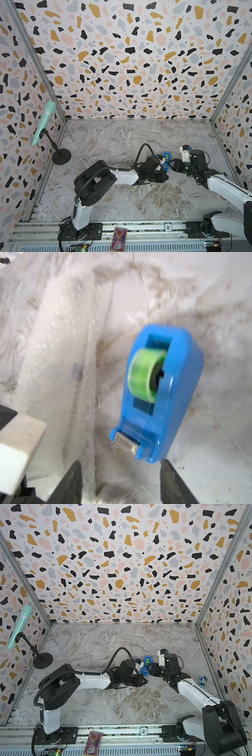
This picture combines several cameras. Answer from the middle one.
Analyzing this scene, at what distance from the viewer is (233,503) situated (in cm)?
13.7

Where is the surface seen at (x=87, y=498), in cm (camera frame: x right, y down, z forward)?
(-4.8, 13.8, 20.6)

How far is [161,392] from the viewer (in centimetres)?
14.0

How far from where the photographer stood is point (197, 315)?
0.182m

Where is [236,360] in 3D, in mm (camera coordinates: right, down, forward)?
(101, -15, 155)

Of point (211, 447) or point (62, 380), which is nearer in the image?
point (211, 447)

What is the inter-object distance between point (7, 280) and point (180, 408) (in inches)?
25.61

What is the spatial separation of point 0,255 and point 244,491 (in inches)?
32.97

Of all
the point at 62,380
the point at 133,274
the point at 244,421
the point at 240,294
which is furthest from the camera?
the point at 133,274

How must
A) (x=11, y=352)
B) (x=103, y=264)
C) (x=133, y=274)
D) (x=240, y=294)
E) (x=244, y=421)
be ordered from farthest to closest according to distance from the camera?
(x=11, y=352) > (x=103, y=264) > (x=133, y=274) > (x=240, y=294) > (x=244, y=421)

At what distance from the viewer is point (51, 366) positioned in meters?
0.212

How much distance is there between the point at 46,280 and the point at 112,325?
0.259 metres

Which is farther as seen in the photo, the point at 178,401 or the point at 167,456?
the point at 167,456

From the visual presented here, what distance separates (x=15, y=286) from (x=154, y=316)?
480mm

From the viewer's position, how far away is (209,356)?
0.549 ft

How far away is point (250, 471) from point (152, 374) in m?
0.105

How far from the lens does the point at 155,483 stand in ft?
0.557

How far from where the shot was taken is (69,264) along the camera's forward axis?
34.0cm

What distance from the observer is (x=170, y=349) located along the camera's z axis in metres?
0.138

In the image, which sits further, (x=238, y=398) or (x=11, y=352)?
(x=11, y=352)

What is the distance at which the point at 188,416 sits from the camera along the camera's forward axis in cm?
16.6

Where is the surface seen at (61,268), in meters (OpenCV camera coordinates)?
(-0.143, -0.224, 0.356)

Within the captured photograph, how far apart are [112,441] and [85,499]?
75 millimetres
